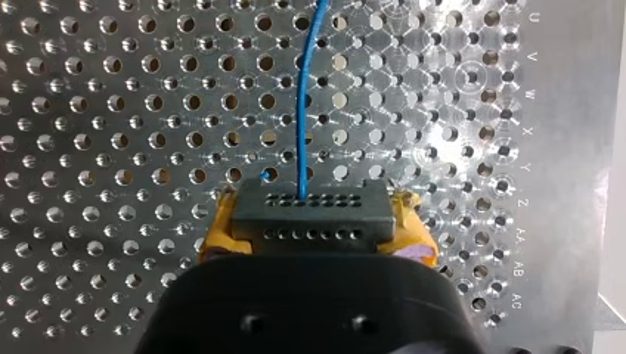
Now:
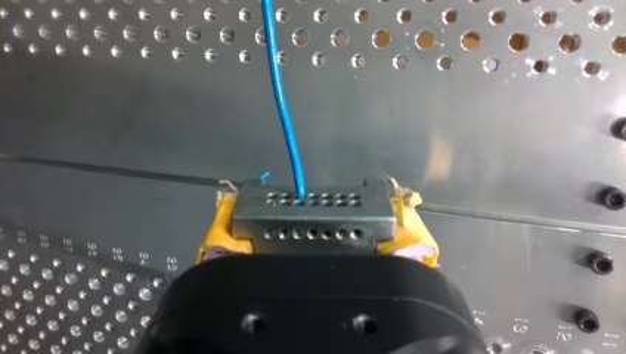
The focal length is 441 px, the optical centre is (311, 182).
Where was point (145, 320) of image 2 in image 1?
out of view
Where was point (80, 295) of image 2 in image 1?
out of view
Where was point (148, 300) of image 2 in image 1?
out of view
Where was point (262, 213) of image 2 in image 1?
moved
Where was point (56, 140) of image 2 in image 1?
out of view
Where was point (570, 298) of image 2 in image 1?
out of view
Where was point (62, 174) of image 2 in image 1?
out of view
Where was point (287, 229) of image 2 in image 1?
moved
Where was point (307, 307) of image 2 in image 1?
on the gripper
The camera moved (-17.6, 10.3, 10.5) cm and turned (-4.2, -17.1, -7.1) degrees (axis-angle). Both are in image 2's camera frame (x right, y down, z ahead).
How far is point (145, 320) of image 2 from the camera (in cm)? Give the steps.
Same point in image 1: out of view, so can't triangulate
Estimated depth ≈ 28.8 cm
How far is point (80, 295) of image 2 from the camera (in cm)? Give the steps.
Same point in image 1: out of view, so can't triangulate
Estimated depth ≈ 30.4 cm
